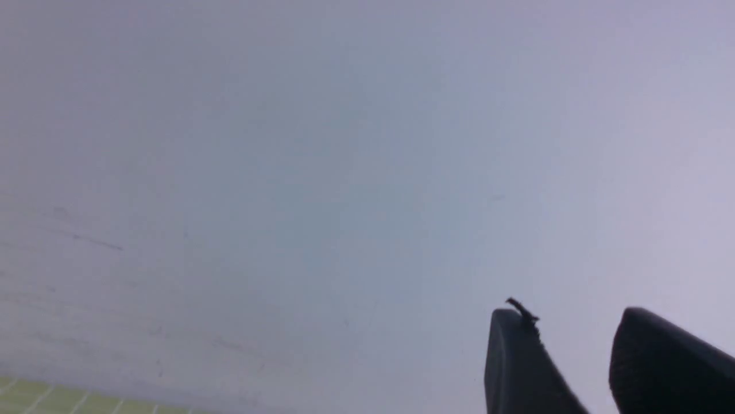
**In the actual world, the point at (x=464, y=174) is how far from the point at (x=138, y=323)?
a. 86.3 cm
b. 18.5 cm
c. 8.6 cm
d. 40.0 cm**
d

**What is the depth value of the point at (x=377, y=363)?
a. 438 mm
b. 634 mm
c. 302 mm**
b

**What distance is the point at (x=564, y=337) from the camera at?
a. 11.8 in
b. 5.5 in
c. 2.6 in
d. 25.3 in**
d

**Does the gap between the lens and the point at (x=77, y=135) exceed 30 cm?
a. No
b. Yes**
b

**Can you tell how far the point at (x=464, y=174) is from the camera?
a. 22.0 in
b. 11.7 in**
a

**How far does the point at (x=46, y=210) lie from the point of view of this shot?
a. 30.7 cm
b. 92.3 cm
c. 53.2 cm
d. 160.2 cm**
c

